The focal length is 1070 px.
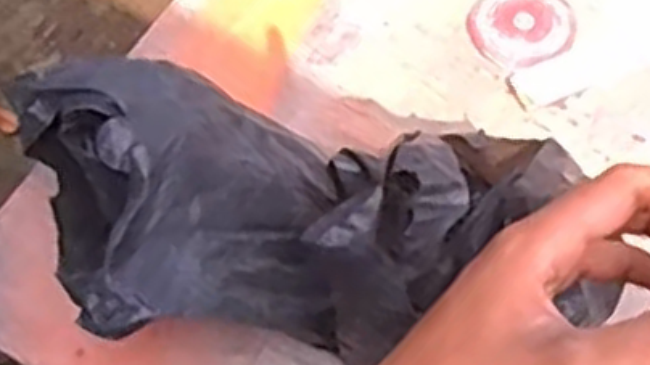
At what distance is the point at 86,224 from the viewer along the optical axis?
0.732 m

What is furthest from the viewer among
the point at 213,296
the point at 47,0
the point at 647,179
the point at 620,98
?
the point at 47,0

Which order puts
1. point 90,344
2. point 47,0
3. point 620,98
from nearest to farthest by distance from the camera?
1. point 90,344
2. point 620,98
3. point 47,0

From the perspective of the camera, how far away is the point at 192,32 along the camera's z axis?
0.942 metres

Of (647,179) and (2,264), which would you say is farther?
(2,264)

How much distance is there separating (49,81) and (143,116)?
7.2 centimetres

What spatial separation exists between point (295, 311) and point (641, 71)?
0.397m

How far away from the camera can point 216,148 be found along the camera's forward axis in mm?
710

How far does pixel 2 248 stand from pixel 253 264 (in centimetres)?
23.8

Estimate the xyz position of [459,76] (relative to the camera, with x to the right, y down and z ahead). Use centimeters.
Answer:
(11.6, -9.2, 91.8)

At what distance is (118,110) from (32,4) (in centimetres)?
125.1

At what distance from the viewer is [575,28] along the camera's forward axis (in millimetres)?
938

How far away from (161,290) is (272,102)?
273mm

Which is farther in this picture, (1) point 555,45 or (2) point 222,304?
(1) point 555,45

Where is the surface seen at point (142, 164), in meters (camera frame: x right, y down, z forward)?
(-0.114, -0.011, 0.669)

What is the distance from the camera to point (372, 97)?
0.909 metres

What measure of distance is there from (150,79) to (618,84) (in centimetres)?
42.7

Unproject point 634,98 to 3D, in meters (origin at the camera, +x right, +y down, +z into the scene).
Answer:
(0.266, -0.072, 0.911)

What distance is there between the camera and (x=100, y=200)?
0.719 meters

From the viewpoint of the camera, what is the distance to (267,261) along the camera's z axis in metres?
0.723

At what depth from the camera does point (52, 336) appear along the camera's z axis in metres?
0.808

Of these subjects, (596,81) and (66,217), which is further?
(596,81)

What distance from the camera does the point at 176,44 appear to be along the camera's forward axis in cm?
93.7
